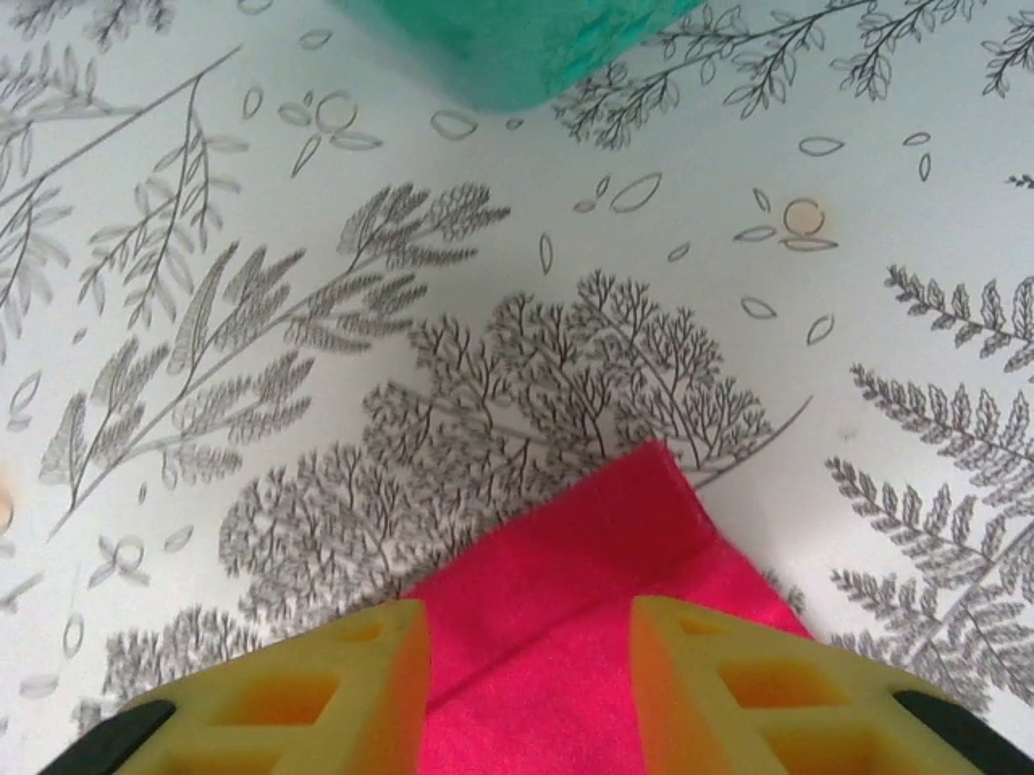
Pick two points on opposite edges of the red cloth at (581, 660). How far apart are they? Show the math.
Real size ~ 4.6 cm
Edges: (486, 536), (637, 734)
Size in pixels = sqrt((637 - 486)**2 + (734 - 536)**2) = 249 px
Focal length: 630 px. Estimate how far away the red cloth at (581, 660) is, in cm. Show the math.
Depth = focal length * real size / size in pixels = 630 * 4.6 / 249 = 11.6 cm
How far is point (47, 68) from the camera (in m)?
0.13
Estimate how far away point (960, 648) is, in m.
0.12
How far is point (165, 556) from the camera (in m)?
0.12
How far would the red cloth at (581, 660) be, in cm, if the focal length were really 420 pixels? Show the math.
Depth = focal length * real size / size in pixels = 420 * 4.6 / 249 = 7.8 cm
